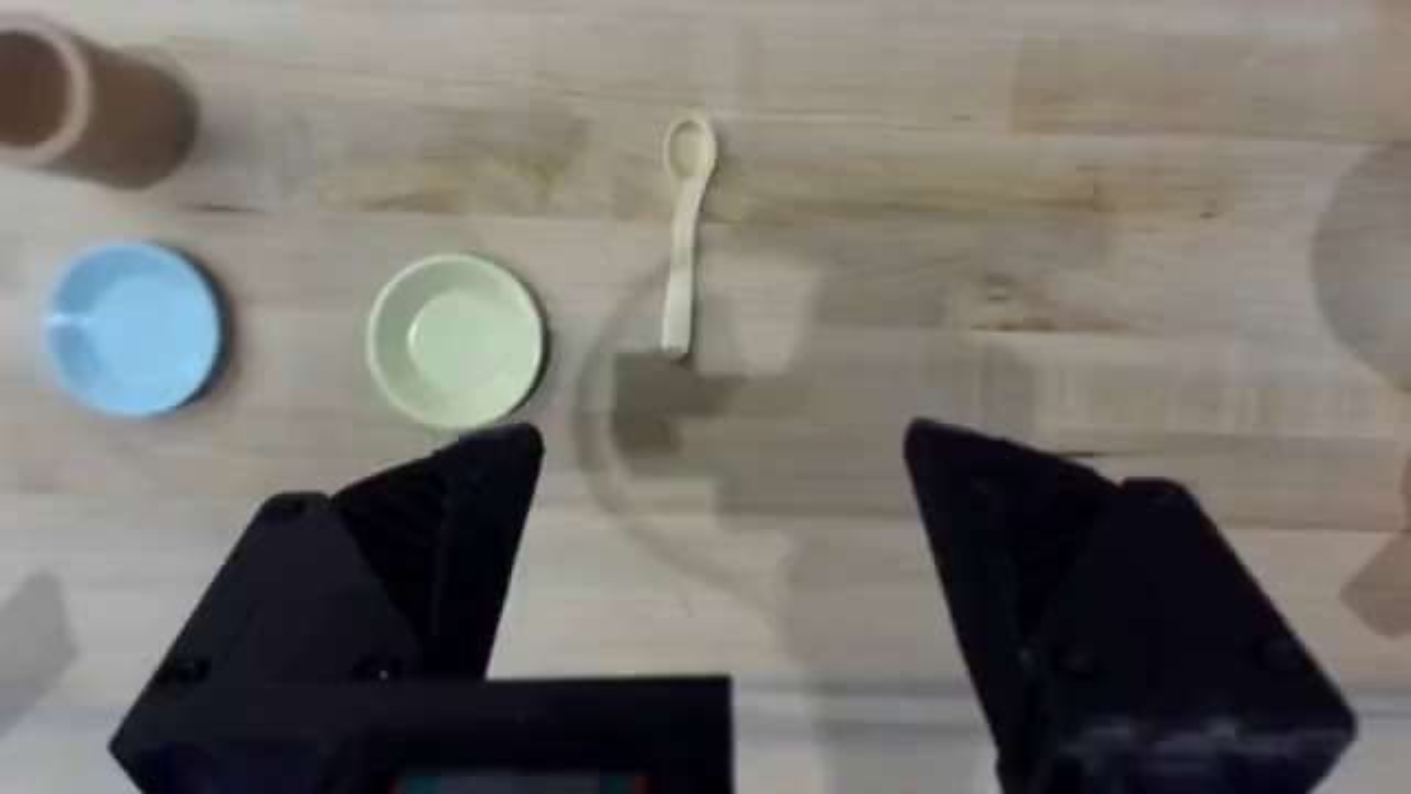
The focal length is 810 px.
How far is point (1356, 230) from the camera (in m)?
0.374
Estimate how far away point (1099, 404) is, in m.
0.380
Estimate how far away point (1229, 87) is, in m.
0.369
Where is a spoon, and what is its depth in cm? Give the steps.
Pixel: (682, 232)
Edge pixels: (687, 360), (693, 111)
Size in pixels = sqrt((693 - 687)**2 + (360 - 111)**2) = 249 px
True size ~ 11.3 cm
Distance from the camera = focal length * true size / size in pixels = 810 * 11.3 / 249 = 36.8 cm
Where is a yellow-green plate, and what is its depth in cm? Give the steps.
Pixel: (459, 338)
Edge pixels: (392, 277), (520, 405)
Size in pixels = sqrt((520 - 392)**2 + (405 - 277)**2) = 181 px
True size ~ 8.1 cm
Distance from the camera = focal length * true size / size in pixels = 810 * 8.1 / 181 = 36.2 cm
